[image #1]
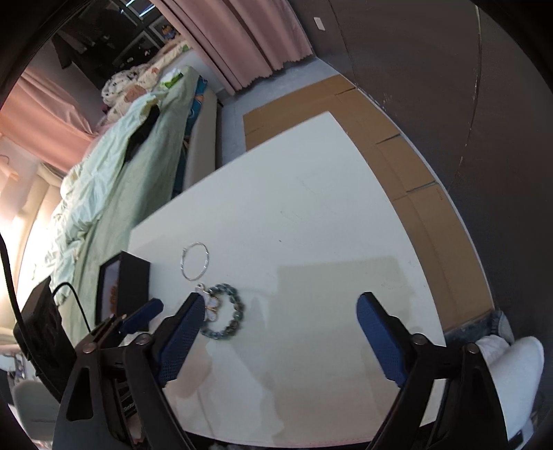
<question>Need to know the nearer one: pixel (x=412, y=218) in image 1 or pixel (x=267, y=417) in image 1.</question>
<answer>pixel (x=267, y=417) in image 1</answer>
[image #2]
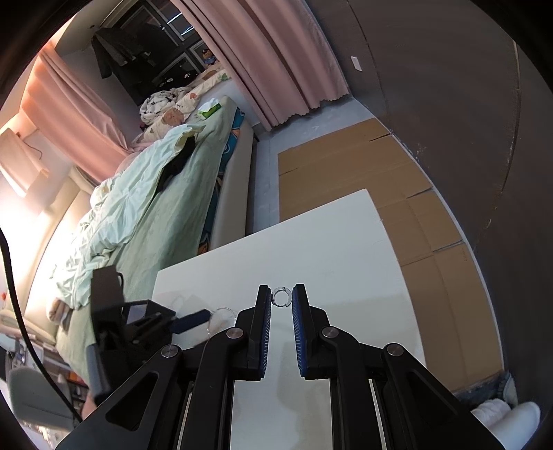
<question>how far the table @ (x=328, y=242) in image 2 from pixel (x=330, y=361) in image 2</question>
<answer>192 millimeters</answer>
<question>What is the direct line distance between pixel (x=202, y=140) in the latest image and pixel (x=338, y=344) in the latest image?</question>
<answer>942 millimeters</answer>
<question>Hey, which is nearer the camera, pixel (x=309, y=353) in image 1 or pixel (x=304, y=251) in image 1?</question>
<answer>pixel (x=309, y=353) in image 1</answer>
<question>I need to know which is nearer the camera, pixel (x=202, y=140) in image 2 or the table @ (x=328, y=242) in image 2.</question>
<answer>the table @ (x=328, y=242) in image 2</answer>
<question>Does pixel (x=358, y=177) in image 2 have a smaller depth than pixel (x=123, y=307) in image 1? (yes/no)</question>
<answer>no</answer>
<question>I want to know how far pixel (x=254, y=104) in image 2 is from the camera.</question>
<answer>1272 millimeters</answer>
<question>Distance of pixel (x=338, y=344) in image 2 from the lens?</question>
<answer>68 millimeters</answer>
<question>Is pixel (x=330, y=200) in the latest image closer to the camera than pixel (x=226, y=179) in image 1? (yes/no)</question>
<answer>no</answer>
